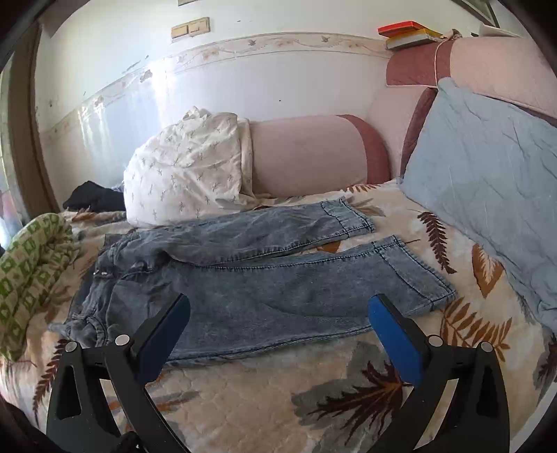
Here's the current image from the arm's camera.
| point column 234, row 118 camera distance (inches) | 21.5 |
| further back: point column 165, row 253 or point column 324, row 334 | point column 165, row 253 |
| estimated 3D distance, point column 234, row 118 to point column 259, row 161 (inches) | 6.1 |
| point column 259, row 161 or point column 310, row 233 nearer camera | point column 310, row 233 |
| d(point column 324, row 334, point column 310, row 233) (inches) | 8.0 |
